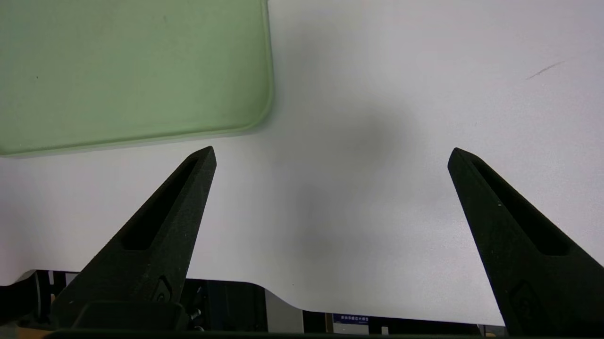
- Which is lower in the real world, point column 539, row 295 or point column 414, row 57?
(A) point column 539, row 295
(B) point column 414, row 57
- (B) point column 414, row 57
